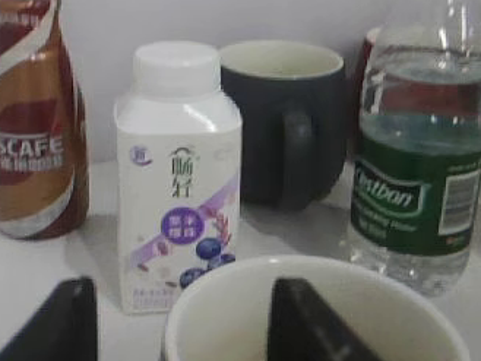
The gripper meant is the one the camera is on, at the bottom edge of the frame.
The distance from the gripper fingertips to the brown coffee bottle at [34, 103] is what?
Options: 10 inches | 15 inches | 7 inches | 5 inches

10 inches

